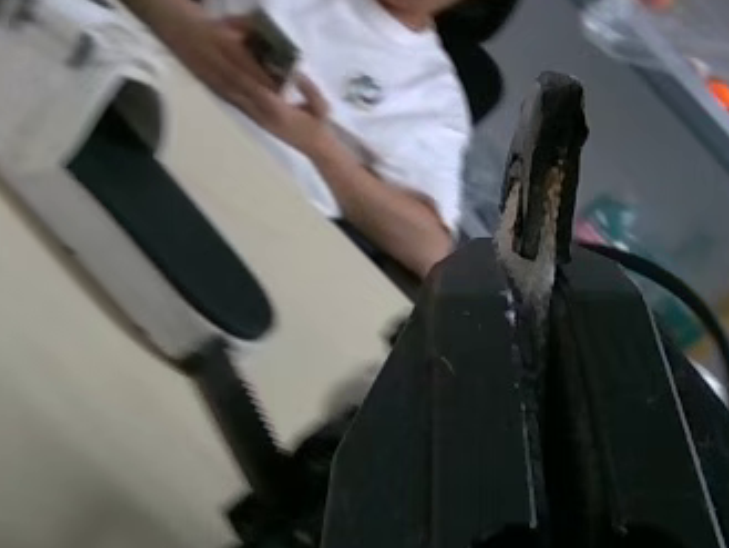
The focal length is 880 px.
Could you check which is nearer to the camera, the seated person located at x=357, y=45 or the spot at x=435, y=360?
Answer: The spot at x=435, y=360.
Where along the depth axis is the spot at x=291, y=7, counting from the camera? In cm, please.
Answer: Approx. 115.2cm.
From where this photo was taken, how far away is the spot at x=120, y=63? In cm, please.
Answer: Approx. 36.7cm.
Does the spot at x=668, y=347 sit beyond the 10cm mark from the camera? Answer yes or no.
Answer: No.
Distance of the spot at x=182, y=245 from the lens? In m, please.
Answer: Approx. 0.395m.
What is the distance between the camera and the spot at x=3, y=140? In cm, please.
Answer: Approx. 35.8cm.
